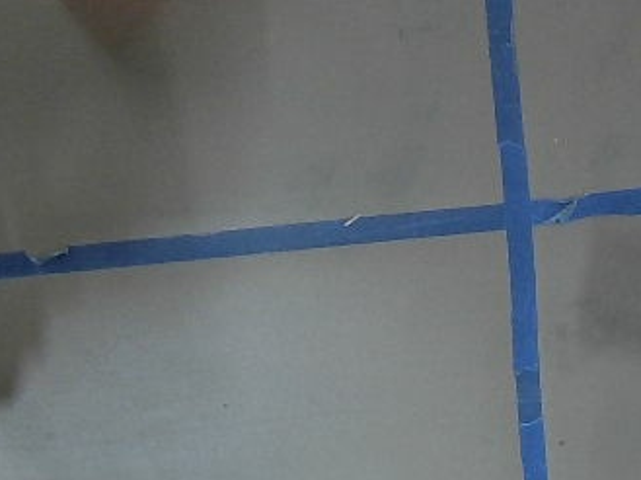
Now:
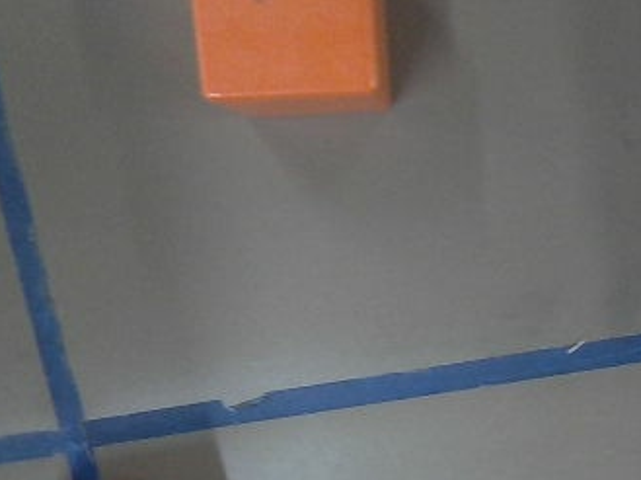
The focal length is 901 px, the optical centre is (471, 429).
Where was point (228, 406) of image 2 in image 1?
[33, 258]
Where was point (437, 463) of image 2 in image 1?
[225, 321]
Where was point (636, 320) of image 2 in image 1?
[406, 199]
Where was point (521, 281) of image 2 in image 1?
[301, 156]
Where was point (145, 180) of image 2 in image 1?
out of view
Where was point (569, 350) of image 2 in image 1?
[345, 223]
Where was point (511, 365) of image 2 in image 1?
[293, 234]
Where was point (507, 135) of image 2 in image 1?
[288, 16]
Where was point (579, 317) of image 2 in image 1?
[355, 192]
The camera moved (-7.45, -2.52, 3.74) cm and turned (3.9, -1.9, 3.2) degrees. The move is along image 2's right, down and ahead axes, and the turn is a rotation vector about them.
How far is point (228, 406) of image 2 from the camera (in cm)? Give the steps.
In image 1: (33, 258)
Lens distortion: small
With the camera's turn undone = (33, 258) rotated by (-3.9, 1.9, -3.2) degrees = (66, 346)
Parallax in x = 66 - 228 = -162 px
Pixels from centre = 66 - 471 = -405 px
Depth = (focal length * move right - pixels from centre * move ahead) / parallax = (901 * (-7.45) - (-405) * 3.74) / (-162) = (-6712.45 - (-1514.7)) / (-162) = -5197.75 / (-162) = 32.1 cm
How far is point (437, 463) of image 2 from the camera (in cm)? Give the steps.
In image 1: (225, 321)
Lens distortion: small
With the camera's turn undone = (225, 321) rotated by (-3.9, 1.9, -3.2) degrees = (254, 396)
Parallax in x = 254 - 437 = -183 px
Pixels from centre = 254 - 471 = -217 px
Depth = (focal length * move right - pixels from centre * move ahead) / parallax = (901 * (-7.45) - (-217) * 3.74) / (-183) = (-6712.45 - (-811.58)) / (-183) = -5900.87 / (-183) = 32.2 cm
